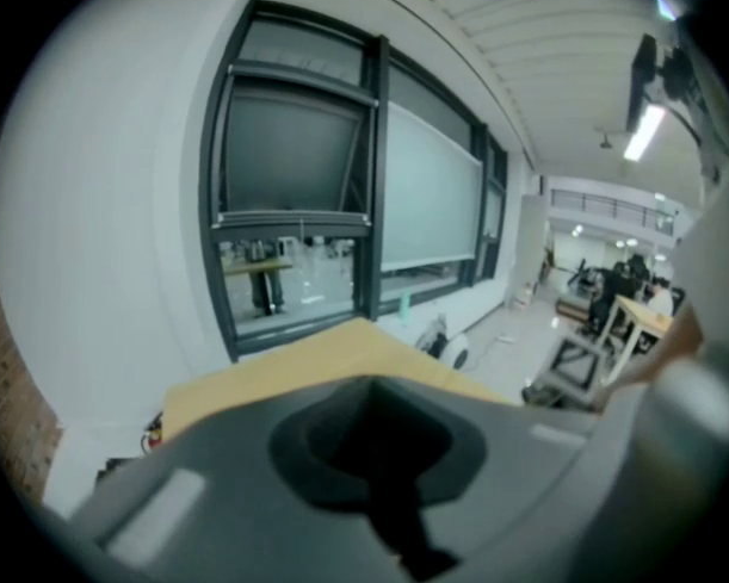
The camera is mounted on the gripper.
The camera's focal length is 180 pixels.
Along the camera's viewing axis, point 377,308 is 1.277 metres out.
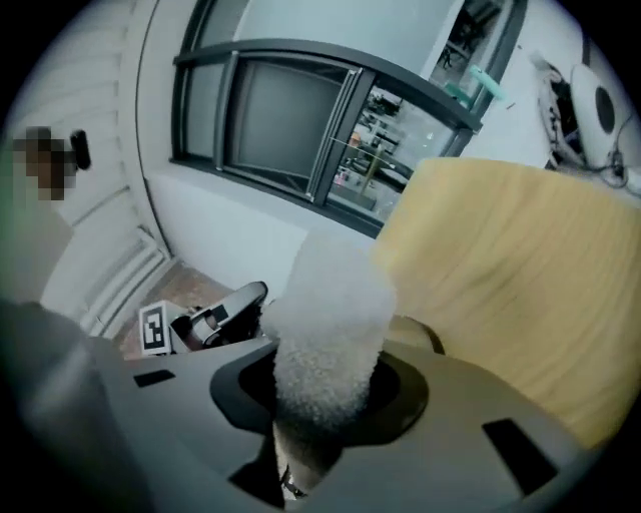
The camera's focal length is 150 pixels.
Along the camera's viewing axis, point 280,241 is 0.891 metres out.
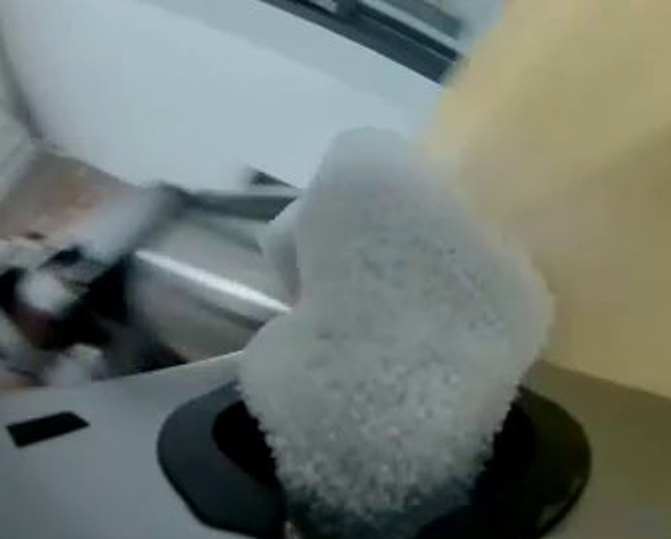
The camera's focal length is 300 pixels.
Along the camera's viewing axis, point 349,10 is 0.697 metres out.
